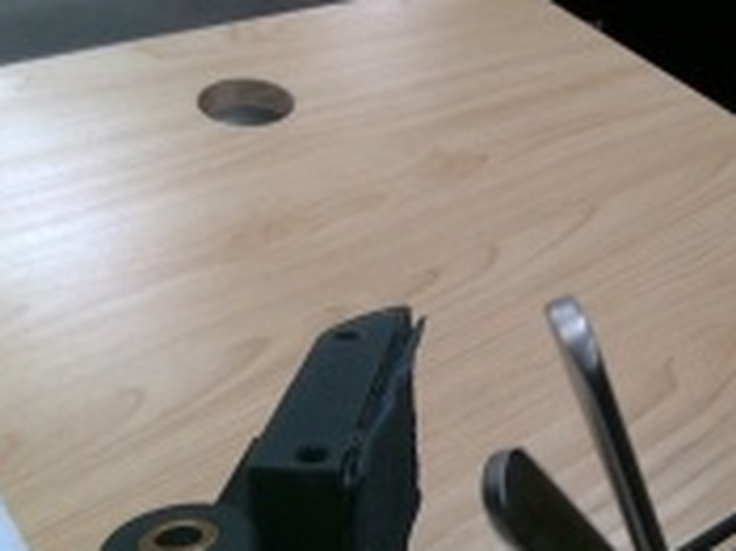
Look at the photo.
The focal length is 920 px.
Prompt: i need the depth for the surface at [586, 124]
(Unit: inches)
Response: 19.9

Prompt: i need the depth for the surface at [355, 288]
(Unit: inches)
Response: 15.3

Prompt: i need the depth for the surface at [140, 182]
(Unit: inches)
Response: 17.3

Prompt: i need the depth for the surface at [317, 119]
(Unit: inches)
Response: 19.3

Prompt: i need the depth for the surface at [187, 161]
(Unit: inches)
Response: 17.9

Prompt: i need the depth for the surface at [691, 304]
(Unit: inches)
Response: 15.3

